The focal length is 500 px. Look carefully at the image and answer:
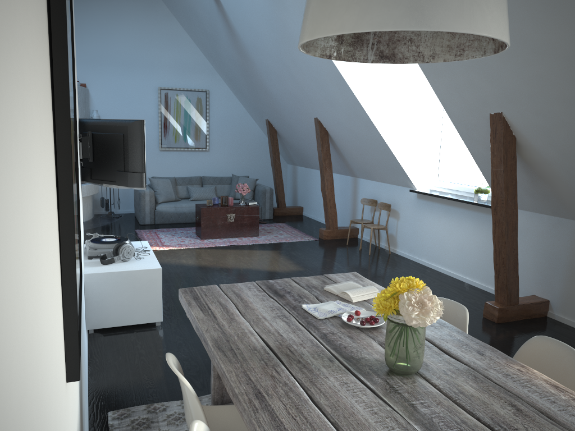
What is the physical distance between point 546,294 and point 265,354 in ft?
12.3

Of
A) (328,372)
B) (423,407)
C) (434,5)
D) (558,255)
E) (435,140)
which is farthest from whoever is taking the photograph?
(435,140)

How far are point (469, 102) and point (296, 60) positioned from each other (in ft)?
9.22

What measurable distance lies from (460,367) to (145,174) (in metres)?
3.38

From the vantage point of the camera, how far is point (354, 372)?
186 cm

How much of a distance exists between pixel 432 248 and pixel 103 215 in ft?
19.8

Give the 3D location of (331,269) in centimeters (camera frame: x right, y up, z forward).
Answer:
(54, -66, 610)

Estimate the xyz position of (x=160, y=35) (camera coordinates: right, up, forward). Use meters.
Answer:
(-2.38, 3.38, 9.31)

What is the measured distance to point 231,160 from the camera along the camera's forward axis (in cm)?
1023

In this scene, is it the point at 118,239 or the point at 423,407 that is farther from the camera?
the point at 118,239

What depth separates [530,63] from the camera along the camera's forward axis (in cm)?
352

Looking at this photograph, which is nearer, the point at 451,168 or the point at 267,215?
the point at 267,215

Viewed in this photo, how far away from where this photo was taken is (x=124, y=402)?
305 centimetres

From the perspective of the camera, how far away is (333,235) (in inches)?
308

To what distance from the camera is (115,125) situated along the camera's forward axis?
4546mm

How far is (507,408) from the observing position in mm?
1642

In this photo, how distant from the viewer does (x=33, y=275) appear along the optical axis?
55 centimetres

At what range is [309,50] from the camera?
73.1 inches

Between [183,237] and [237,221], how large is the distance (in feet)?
2.83

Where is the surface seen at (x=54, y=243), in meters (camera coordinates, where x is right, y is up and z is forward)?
(-0.41, -0.05, 0.87)

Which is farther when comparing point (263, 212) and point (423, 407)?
point (263, 212)

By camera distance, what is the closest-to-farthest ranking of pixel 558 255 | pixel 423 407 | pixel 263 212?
pixel 423 407 < pixel 558 255 < pixel 263 212

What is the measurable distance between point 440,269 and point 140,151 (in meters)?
3.82
